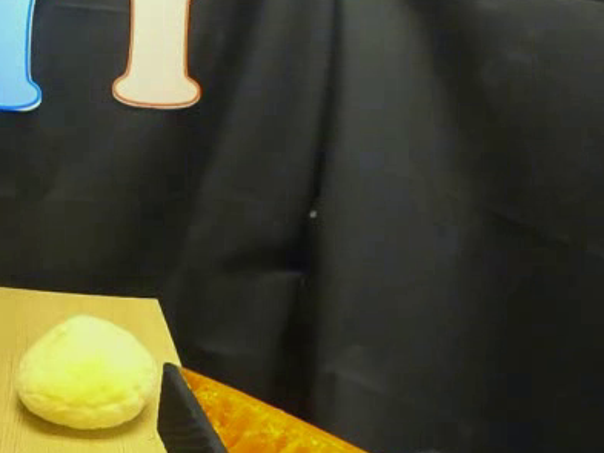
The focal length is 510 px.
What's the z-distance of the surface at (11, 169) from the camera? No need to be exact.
74 cm, roughly.

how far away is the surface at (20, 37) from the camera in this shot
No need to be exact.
That's 67 cm.

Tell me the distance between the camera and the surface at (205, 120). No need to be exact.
Looks like 94 cm.

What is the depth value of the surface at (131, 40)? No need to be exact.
Roughly 81 cm.

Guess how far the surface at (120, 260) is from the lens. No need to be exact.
I'd say 93 cm.

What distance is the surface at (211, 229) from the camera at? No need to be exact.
The surface at (211, 229) sits about 99 cm away.

